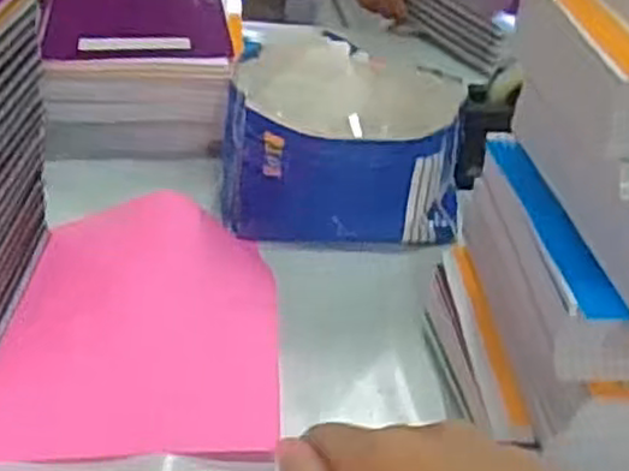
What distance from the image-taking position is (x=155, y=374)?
63.9 cm

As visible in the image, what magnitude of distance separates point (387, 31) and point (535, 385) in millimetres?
848

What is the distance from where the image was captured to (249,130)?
27.71 inches

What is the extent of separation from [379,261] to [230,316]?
146 millimetres

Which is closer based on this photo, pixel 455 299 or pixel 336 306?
pixel 455 299

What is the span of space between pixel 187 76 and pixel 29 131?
216 millimetres

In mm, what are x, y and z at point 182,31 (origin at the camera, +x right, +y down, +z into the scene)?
(-135, -209, 867)

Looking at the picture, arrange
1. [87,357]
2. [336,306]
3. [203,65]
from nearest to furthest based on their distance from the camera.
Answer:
[87,357] → [336,306] → [203,65]

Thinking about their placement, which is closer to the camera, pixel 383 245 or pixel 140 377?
pixel 140 377

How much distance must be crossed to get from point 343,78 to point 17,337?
16.21 inches

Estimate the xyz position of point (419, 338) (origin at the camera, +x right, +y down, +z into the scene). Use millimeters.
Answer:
(86, 84, 696)

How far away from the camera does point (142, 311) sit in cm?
65.6

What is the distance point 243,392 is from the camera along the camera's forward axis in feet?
2.138

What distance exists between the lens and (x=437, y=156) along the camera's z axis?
27.94 inches

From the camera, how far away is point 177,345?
0.653 metres

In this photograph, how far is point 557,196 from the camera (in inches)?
20.82

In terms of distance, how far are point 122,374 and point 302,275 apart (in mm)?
175

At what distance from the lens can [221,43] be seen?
84.2 cm

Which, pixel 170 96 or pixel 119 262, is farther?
pixel 170 96

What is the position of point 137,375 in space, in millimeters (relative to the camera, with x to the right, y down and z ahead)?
(-132, 105, 634)

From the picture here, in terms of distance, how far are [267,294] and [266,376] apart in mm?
67

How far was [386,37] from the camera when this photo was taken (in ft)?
4.226

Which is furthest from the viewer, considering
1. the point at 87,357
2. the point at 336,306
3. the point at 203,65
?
the point at 203,65
